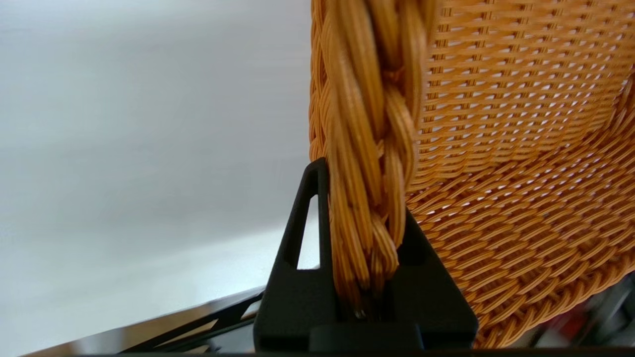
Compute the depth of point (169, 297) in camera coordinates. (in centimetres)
About 27 centimetres.
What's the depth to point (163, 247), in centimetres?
About 24 centimetres.
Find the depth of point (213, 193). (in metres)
About 0.24 metres.
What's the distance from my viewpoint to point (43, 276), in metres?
About 0.22 metres.
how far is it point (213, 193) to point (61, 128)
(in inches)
About 4 inches.
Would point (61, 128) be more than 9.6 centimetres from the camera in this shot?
Yes.
